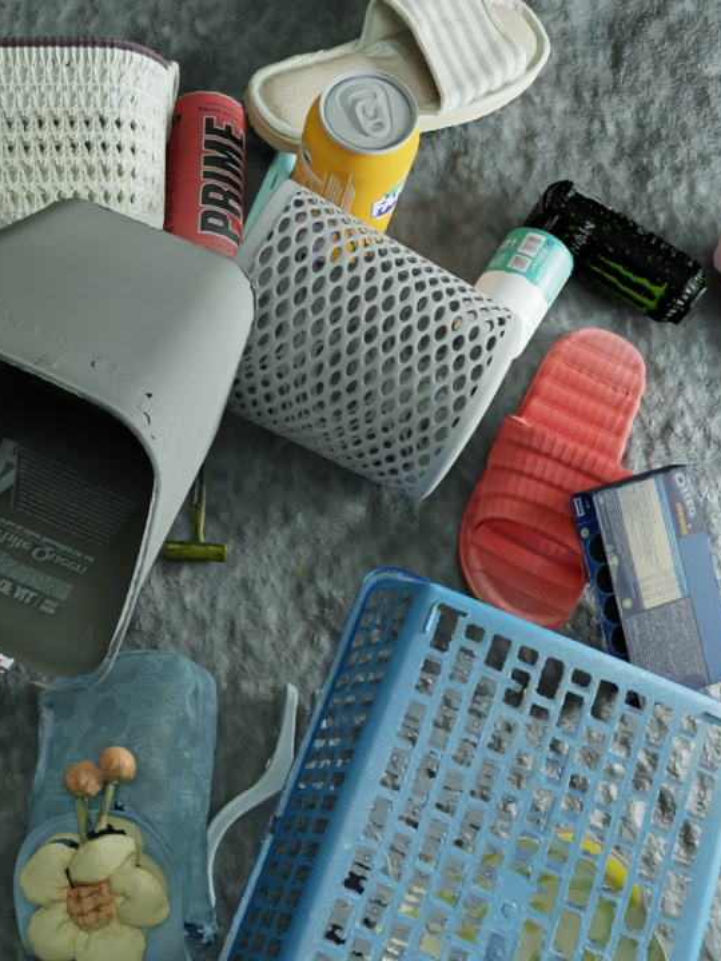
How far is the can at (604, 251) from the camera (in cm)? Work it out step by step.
Edges: (537, 203), (694, 303)
Real span parallel to the image plane ≈ 14.1 cm
Apparent span = √((694 − 537)² + (303 − 203)²) = 186 px
Focal length ≈ 1230 px
Depth = focal length × real span ÷ apparent span = 1230 × 14.1 ÷ 186 = 93.2 cm
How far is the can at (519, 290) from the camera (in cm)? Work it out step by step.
Edges: (573, 259), (511, 355)
Real span parallel to the image plane ≈ 8.4 cm
Apparent span = √((573 − 511)² + (355 − 259)²) = 114 px
Depth = focal length × real span ÷ apparent span = 1230 × 8.4 ÷ 114 = 90.6 cm
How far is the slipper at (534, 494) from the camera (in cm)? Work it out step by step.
Edges: (611, 332), (500, 609)
Real span parallel to the image plane ≈ 21.0 cm
Apparent span = √((611 − 500)² + (609 − 332)²) = 298 px
Depth = focal length × real span ÷ apparent span = 1230 × 21.0 ÷ 298 = 86.7 cm
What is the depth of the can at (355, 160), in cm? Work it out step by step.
Edges: (387, 73), (335, 205)
Real span parallel to the image plane ≈ 10.2 cm
Apparent span = √((387 − 335)² + (205 − 73)²) = 142 px
Depth = focal length × real span ÷ apparent span = 1230 × 10.2 ÷ 142 = 88.4 cm
